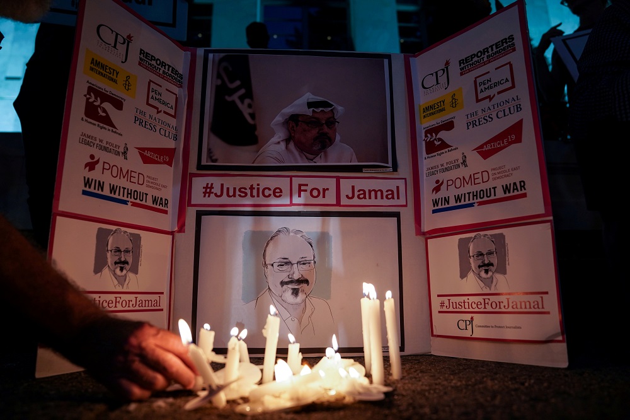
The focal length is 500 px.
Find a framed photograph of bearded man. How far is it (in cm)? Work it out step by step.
Pixel: (295, 112)
Edge pixels: (201, 108), (392, 114)
Size in the image = √((392 - 201)² + (114 - 108)²) = 191 px
Actual size ≈ 48.1 cm
Depth = focal length · actual size / size in the image = 500 · 48.1 / 191 = 125.9 cm
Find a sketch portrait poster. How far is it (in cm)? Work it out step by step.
Pixel: (332, 269)
Edge pixels: (194, 279), (400, 263)
Size in the image = √((400 - 194)² + (279 - 263)²) = 207 px
Actual size ≈ 48.9 cm
Depth = focal length · actual size / size in the image = 500 · 48.9 / 207 = 118.1 cm
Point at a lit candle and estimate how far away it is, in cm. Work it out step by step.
Pixel: (376, 338)
Edge pixels: (372, 286), (378, 383)
Size in the image = √((378 - 372)² + (383 - 286)²) = 97 px
Actual size ≈ 17.0 cm
Depth = focal length · actual size / size in the image = 500 · 17.0 / 97 = 87.6 cm
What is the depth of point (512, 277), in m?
1.062
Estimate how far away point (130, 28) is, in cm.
115.3
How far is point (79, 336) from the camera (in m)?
0.760
